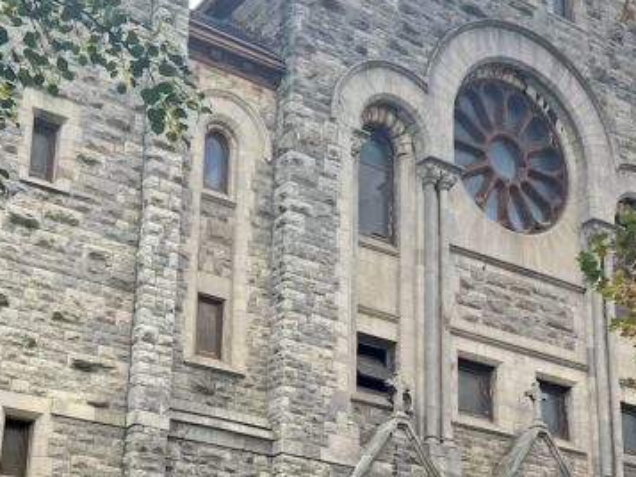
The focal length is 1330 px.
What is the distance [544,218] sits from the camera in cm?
2709

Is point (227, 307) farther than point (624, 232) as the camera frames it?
Yes

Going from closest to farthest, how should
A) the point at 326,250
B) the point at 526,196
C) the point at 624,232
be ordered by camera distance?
the point at 624,232
the point at 326,250
the point at 526,196

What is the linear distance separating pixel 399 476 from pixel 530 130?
365 inches

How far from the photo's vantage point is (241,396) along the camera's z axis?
21.3 metres

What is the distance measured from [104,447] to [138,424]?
603 mm

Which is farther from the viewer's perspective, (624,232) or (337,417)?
(337,417)

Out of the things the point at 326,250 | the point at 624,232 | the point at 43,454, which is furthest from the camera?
the point at 326,250

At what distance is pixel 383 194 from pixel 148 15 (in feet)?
18.3

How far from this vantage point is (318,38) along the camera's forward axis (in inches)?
951

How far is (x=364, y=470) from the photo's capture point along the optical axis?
21.0 metres

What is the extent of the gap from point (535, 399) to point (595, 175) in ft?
17.9

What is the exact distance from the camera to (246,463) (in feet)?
67.7

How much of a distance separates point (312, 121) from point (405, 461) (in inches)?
242

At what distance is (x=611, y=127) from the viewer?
92.5 ft

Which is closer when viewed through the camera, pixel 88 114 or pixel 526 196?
pixel 88 114

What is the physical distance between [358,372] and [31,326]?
19.7 feet

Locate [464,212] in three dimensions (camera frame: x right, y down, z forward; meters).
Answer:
(2.76, -0.47, 25.30)

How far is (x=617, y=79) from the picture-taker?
29027mm

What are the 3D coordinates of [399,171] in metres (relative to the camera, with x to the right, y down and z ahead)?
(1.52, -1.22, 24.87)

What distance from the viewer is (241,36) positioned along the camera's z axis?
79.0 feet

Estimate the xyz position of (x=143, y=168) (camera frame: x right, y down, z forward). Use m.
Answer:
(-2.79, -1.11, 21.41)

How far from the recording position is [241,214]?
2258 cm
